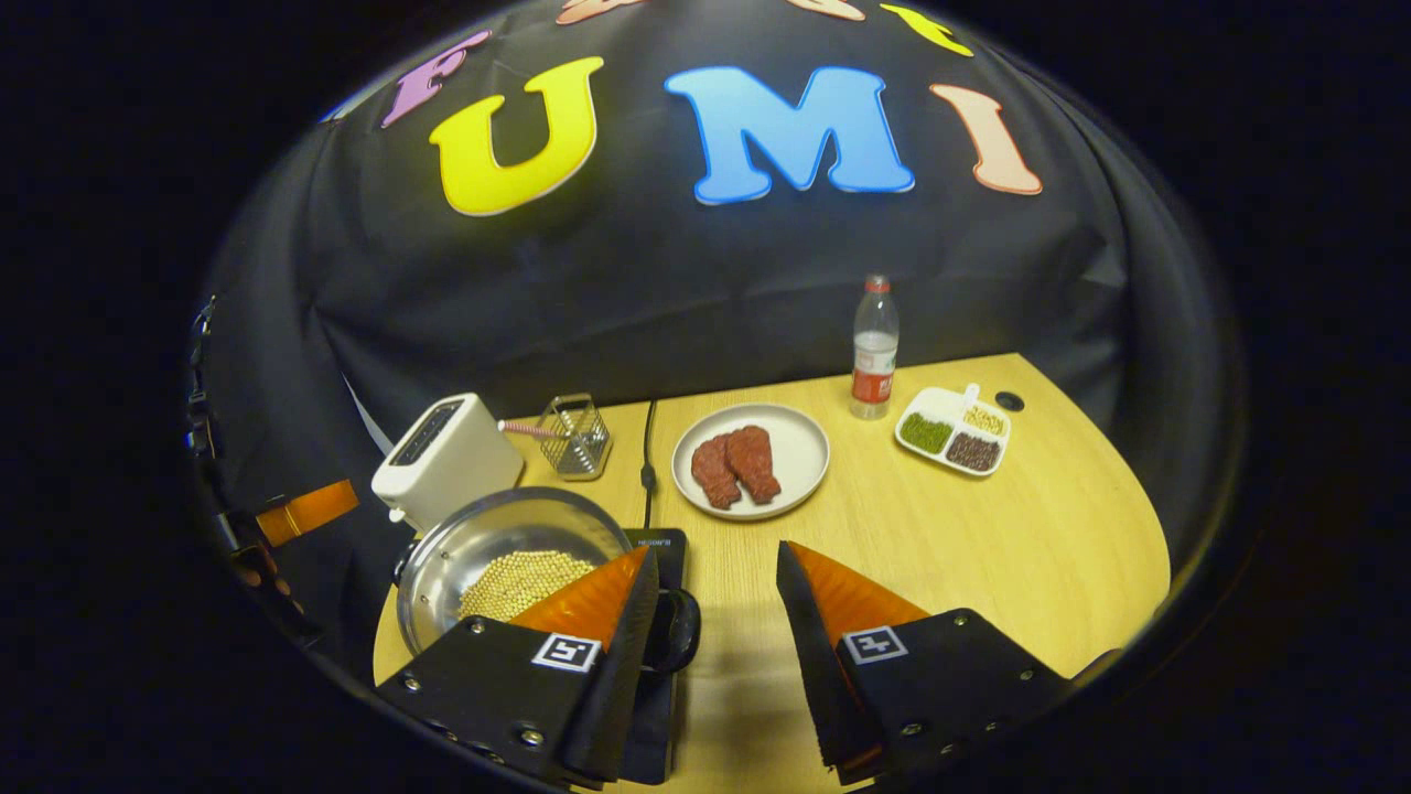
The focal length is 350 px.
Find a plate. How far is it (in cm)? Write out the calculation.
Pixel: (796, 433)
Edge pixels: (672, 462), (828, 462)
Span in pixels = 828 − 672 = 156 px
True span ≈ 21.0 cm
Distance = focal length × true span / span in pixels = 350 × 21.0 / 156 = 47.1 cm
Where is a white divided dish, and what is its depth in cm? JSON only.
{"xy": [938, 404], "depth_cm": 46.9}
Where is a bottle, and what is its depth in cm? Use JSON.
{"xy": [874, 323], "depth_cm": 41.7}
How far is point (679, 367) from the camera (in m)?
0.62
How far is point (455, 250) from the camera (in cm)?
41.7
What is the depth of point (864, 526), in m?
0.36
